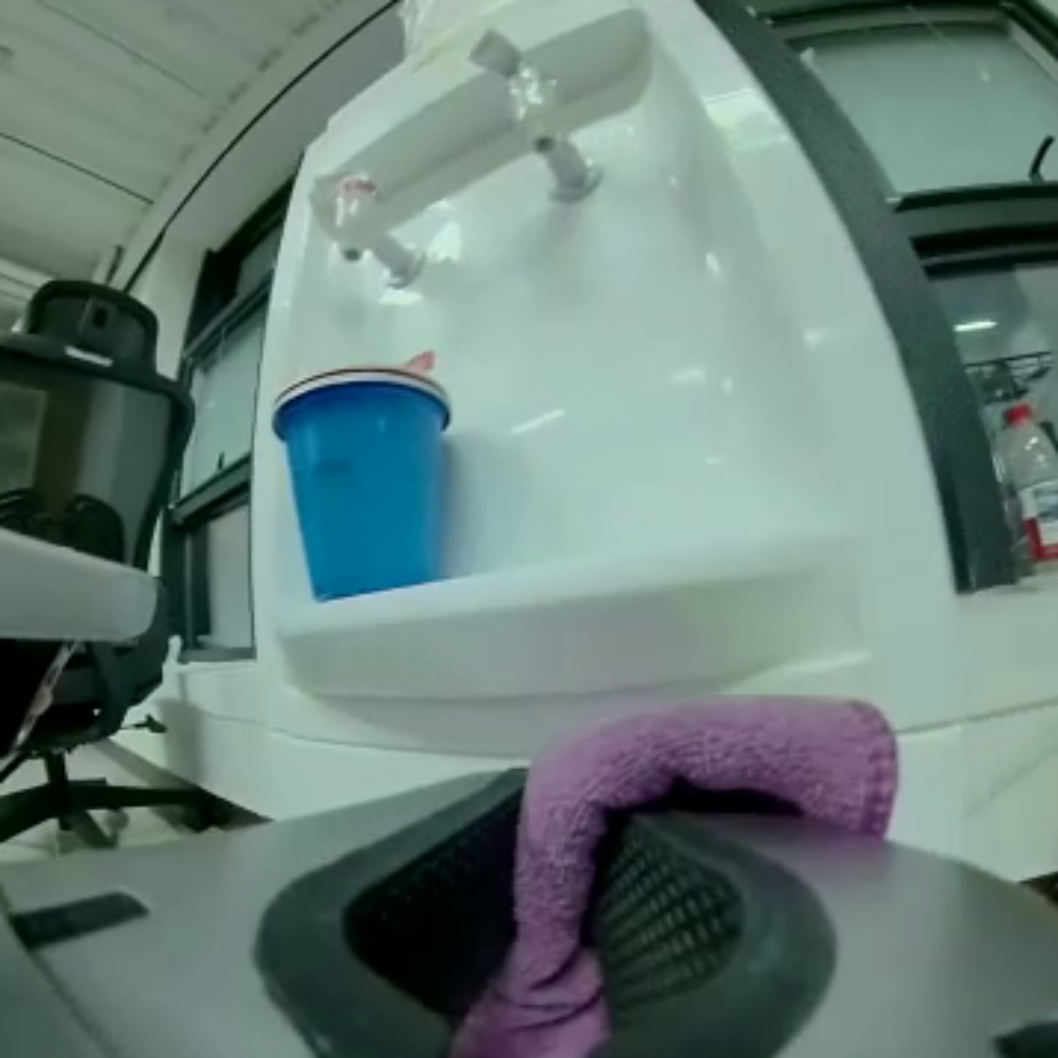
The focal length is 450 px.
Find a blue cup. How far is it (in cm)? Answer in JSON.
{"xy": [364, 432], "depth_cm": 14.5}
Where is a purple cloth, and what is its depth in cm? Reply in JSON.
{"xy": [823, 758], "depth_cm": 6.3}
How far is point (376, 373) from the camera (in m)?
0.143
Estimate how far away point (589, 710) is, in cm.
12.4
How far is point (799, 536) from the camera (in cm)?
10.3
